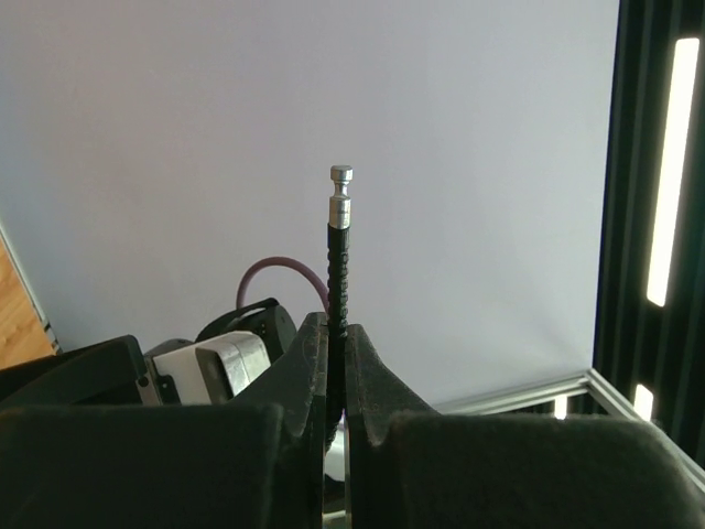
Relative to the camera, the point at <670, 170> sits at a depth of 238.1cm.
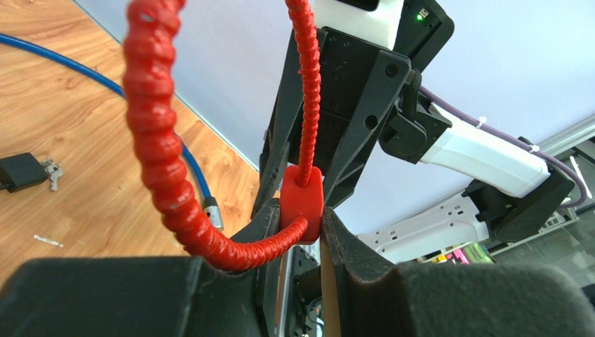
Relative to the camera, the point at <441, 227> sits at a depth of 45.6cm.
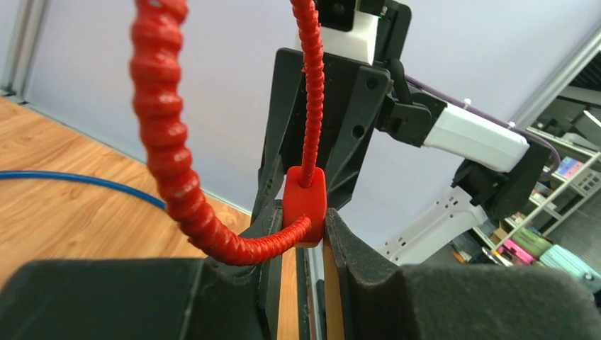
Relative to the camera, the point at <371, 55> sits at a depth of 22.5cm.
